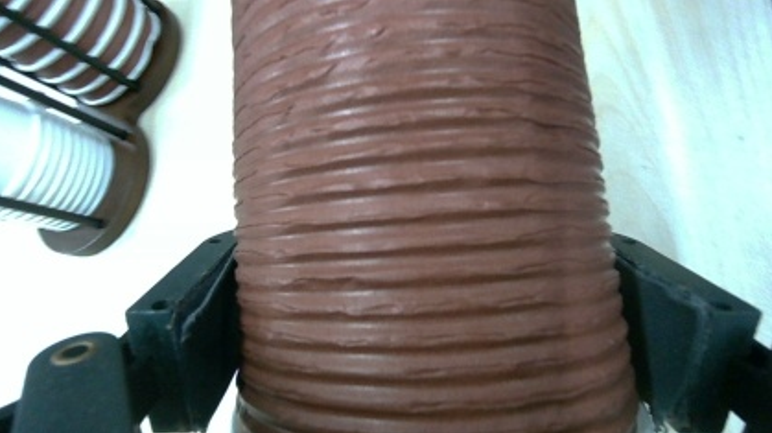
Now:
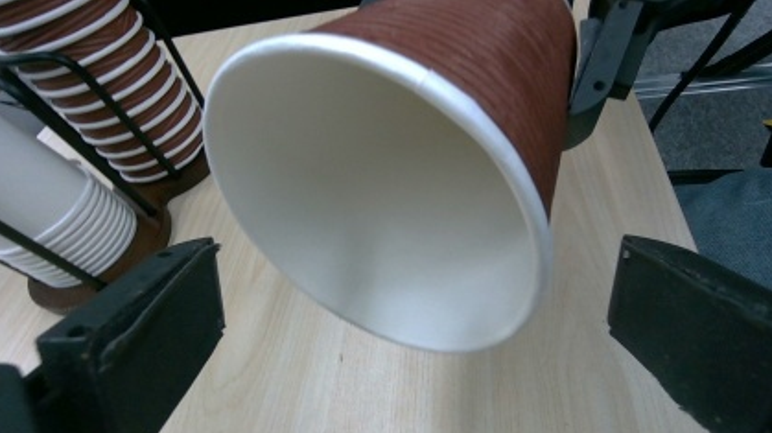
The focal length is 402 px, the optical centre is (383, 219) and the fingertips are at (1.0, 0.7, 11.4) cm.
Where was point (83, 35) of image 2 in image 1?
out of view
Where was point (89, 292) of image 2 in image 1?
[89, 230]
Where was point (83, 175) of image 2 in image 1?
[27, 112]
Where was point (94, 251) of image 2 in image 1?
[77, 192]
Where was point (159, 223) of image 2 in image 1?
[134, 145]
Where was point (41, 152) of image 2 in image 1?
out of view
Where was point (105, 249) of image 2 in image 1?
[88, 187]
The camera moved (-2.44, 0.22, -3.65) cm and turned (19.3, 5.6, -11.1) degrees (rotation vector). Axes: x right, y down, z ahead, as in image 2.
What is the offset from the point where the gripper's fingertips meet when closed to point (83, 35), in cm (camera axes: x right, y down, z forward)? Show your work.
Match in image 1: out of view, so can't triangulate
Depth: about 24.3 cm
Right of the camera: about -18.3 cm
Down from the camera: about -11.3 cm
From the fingertips = (right, down, depth) - fingertips = (-18.3, -11.3, 24.3) - (1.0, 0.7, 11.4) = (-19.3, -12.0, 12.9) cm
Between the fingers? no
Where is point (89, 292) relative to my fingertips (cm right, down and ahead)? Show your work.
Match in image 1: (89, 230)
Lens distortion: small
With the camera's turn undone = (89, 230) rotated by (-19.3, -5.6, 11.1) degrees = (-2, 307)
Disparity in x = -2 - 89 = -91 px
Pixels from centre = -2 - 383 = -385 px
Depth = (focal length * move right - pixels from centre * move ahead) / disparity = (402 * (-2.44) - (-385) * (-3.65)) / (-91) = (-980.88 - 1405.25) / (-91) = -2386.13 / (-91) = 26.2 cm
Right of the camera: about -19.4 cm
Down from the camera: about 4.8 cm
From the fingertips = (right, down, depth) - fingertips = (-19.4, 4.8, 26.2) - (1.0, 0.7, 11.4) = (-20.4, 4.1, 14.8) cm
Between the fingers? no
